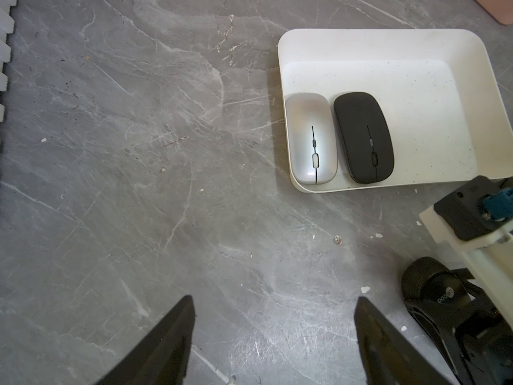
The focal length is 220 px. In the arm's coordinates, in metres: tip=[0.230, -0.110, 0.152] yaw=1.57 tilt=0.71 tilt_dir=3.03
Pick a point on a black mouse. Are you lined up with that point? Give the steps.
Black mouse: pixel (362, 124)
Where the gripper would land if lowered vertically: (258, 269)
Offset right in the picture ≈ 0.123 m
Offset up in the picture ≈ 0.155 m
Picture right, in the arm's axes = (cos(yaw), sin(yaw)) = (cos(1.57), sin(1.57)) = (0.001, 1.000)
Picture up, in the arm's axes = (-sin(yaw), cos(yaw)) = (-1.000, 0.001)
Move = offset right * picture right + offset up * picture up = 0.123 * (0.001, 1.000) + 0.155 * (-1.000, 0.001) = (-0.155, 0.123) m
Target = tip + move = (0.230, -0.110) + (-0.155, 0.123) = (0.075, 0.013) m
Length of the move = sqrt((-0.155)^2 + 0.123^2) = 0.198 m
Lined up (within 0.02 m)? 0.198 >= 0.02, so no
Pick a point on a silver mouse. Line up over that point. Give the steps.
Silver mouse: pixel (311, 129)
Where the gripper would land if lowered vertically: (258, 269)
Offset right in the picture ≈ 0.060 m
Offset up in the picture ≈ 0.147 m
Picture right, in the arm's axes = (cos(yaw), sin(yaw)) = (cos(1.57), sin(1.57)) = (0.001, 1.000)
Picture up, in the arm's axes = (-sin(yaw), cos(yaw)) = (-1.000, 0.001)
Move = offset right * picture right + offset up * picture up = 0.060 * (0.001, 1.000) + 0.147 * (-1.000, 0.001) = (-0.147, 0.060) m
Target = tip + move = (0.230, -0.110) + (-0.147, 0.060) = (0.083, -0.050) m
Length of the move = sqrt((-0.147)^2 + 0.060^2) = 0.159 m
Lined up already (within 0.02 m)? 0.159 >= 0.02, so no
